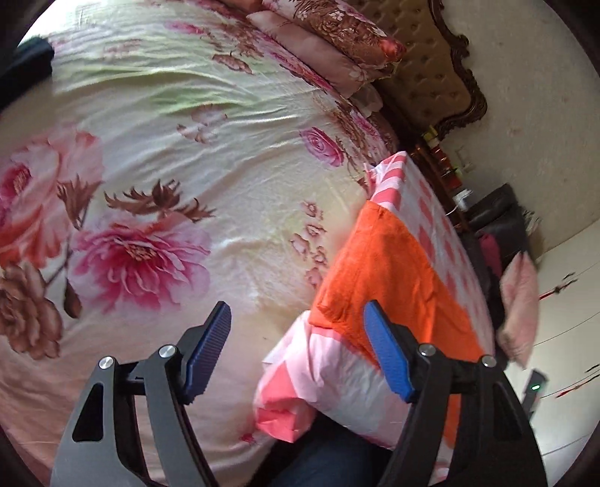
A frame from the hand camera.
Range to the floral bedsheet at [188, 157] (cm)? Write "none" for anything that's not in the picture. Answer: 26.7 cm.
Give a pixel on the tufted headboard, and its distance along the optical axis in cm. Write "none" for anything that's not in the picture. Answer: [431, 71], 87.9 cm
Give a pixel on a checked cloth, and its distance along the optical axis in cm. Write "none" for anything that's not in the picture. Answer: [338, 378], 13.9 cm
